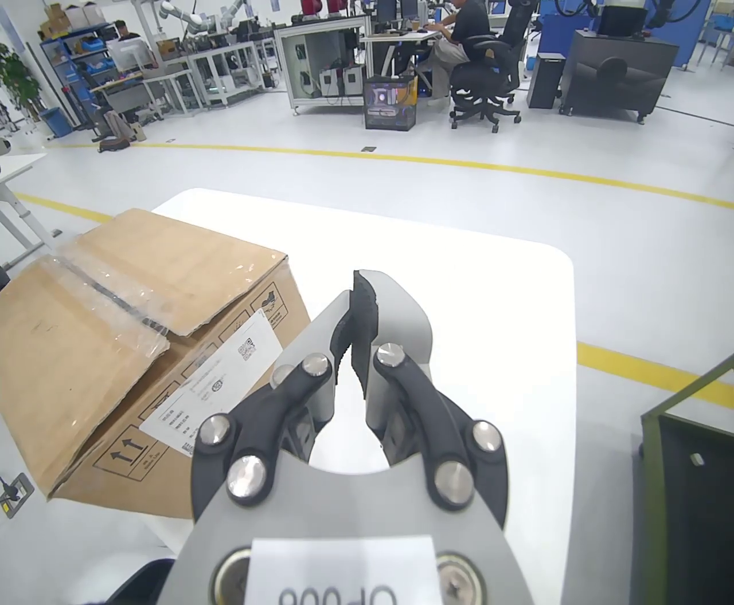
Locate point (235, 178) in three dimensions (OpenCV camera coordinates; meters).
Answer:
(-1.054, -0.902, 2.251)

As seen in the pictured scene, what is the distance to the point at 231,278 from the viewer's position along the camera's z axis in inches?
10.22

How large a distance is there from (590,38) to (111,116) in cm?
520.3

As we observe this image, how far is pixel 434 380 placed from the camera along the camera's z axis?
0.341 meters

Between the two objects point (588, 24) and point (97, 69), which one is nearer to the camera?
point (588, 24)

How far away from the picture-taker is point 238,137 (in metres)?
2.933

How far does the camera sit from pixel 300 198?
1919 mm

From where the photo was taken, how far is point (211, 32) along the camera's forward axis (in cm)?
359.4

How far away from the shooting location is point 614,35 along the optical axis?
2245 mm

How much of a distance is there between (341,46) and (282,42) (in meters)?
0.639

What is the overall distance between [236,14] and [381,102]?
3619mm

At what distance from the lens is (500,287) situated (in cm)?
43.1

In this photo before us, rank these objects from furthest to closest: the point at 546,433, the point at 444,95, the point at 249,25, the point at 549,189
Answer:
the point at 249,25, the point at 444,95, the point at 549,189, the point at 546,433

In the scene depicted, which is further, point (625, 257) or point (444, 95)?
point (444, 95)

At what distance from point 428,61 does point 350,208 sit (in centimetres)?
235.2

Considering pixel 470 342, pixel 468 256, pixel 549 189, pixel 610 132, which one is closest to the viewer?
pixel 470 342

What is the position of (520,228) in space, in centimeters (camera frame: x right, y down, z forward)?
(86.7, -32.7, 149.9)

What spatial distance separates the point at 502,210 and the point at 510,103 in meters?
2.159

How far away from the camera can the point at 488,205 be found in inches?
65.54

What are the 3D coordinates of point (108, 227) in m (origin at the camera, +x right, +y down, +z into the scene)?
(-0.353, -0.082, 0.363)

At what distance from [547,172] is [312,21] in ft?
8.988

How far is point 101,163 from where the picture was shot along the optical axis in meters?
2.908

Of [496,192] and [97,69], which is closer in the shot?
[496,192]
